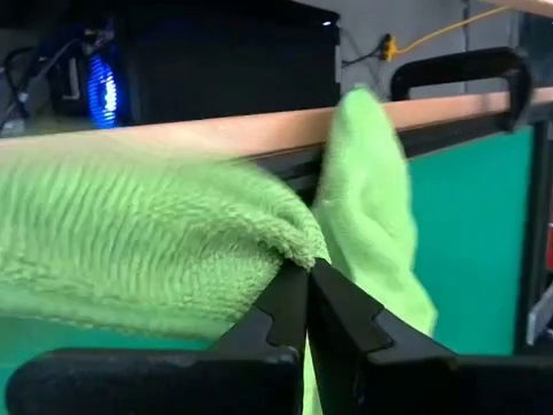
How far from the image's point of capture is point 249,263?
0.358 feet

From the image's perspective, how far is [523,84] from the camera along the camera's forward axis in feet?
1.185

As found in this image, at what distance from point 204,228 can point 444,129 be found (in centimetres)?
27.1

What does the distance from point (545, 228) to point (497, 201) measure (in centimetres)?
18.0

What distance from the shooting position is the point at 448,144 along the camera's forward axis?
0.322m

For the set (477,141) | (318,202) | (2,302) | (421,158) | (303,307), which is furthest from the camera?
(477,141)

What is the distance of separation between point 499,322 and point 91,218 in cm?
55.7

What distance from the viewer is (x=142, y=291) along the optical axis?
11.1cm

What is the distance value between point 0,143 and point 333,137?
0.468ft

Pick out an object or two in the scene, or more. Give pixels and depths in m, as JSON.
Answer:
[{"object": "green towel", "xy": [285, 249], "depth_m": 0.101}]

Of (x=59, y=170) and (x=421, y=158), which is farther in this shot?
(x=421, y=158)

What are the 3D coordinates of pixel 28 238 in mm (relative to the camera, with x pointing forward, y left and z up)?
(110, 76, -9)

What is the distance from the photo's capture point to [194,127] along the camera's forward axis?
164 mm

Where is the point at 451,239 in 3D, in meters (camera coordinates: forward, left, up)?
(0.368, -0.169, -0.031)

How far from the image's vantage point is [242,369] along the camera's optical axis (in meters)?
0.034

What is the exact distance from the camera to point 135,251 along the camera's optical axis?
0.112 meters

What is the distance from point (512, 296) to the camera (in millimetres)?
538

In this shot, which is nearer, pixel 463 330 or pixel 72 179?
pixel 72 179
